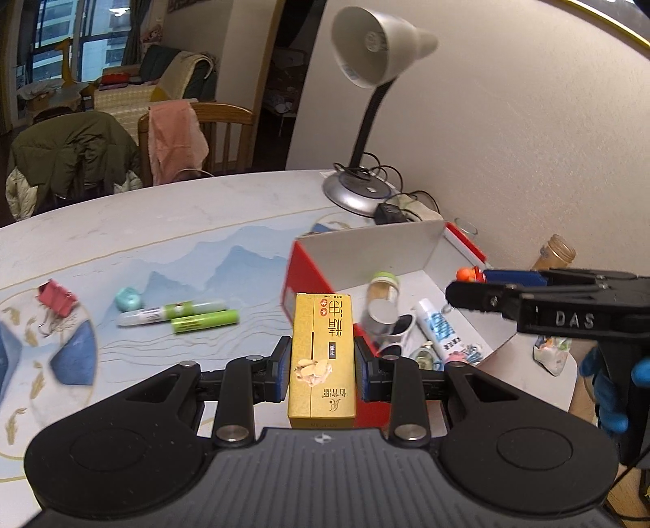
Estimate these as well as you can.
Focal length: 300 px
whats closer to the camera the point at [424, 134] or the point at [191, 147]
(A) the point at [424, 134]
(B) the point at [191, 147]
(A)
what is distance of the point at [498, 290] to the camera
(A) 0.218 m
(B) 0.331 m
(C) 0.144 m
(C)
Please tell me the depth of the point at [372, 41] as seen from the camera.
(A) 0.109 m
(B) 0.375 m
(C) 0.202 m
(B)
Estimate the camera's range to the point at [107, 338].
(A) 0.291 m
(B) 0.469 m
(A)
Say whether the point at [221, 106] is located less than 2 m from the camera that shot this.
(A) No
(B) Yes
(B)
